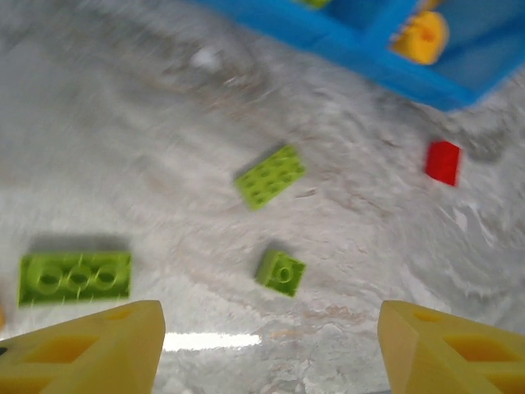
Prompt: in the image, relative to the plate located at (270, 176), is the red brick located at (443, 161) left or right?
Response: right

Prompt: With the wrist camera held in place, toward which side should the long brick located at (75, 278) be moved to centre it horizontally in the image?
Response: right

Prompt: What depth direction, closer to the camera or farther from it, takes the long brick located at (75, 278) to the red brick located at (443, 161)?
Response: farther

Prompt: In the wrist camera's frame, what's the left/right, up/down and forward/back translation from the small brick located at (280, 272) to the plate located at (270, 176)? A rough figure will do.
Response: 1 centimeter to the left / 8 centimeters up / 1 centimeter forward

Prompt: For the red brick located at (443, 161) to reach the long brick located at (75, 278), which vertical direction in the image does it need to move?
Response: down

